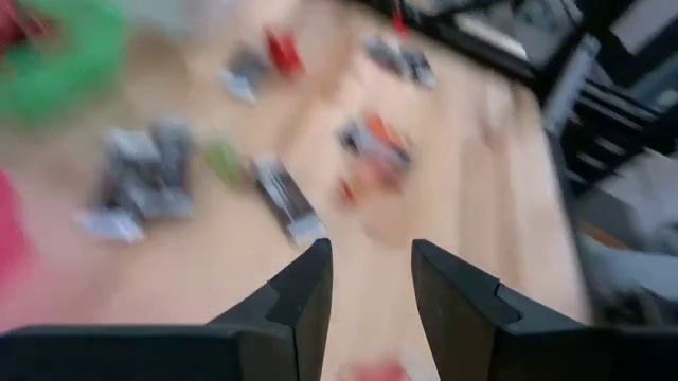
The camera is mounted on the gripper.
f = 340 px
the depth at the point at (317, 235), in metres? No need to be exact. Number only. 0.27
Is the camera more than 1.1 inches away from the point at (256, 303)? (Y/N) Y
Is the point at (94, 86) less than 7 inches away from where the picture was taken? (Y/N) N
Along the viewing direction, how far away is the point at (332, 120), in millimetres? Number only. 371
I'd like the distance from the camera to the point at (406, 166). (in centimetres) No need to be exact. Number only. 36
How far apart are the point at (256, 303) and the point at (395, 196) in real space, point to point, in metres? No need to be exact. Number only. 0.28
